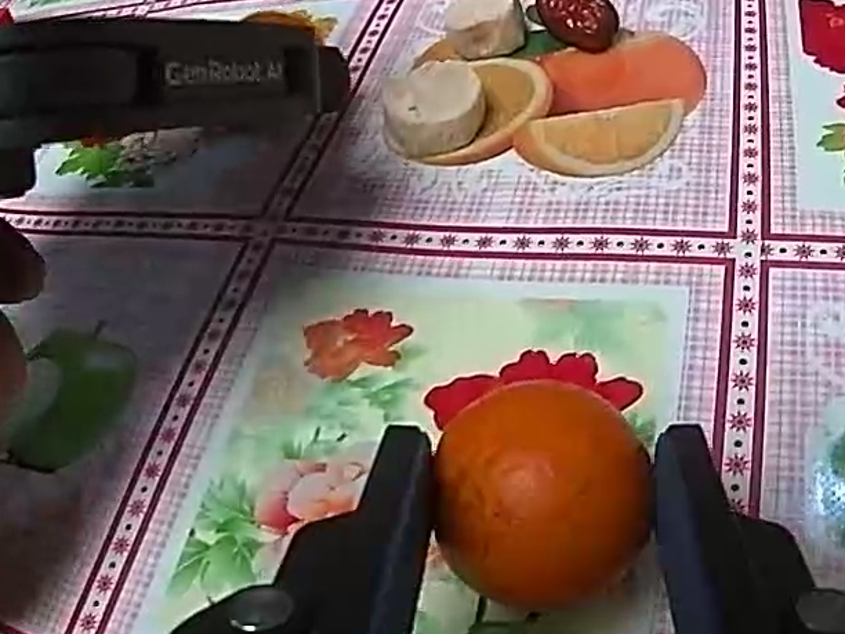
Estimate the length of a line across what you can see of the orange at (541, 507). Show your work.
True size ≈ 3.2 cm
Edges: (541, 381), (541, 608)
Size in the image = 608 - 381 = 227 px
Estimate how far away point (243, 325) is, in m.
0.194
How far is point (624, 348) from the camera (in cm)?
17.5
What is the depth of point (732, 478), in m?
0.151
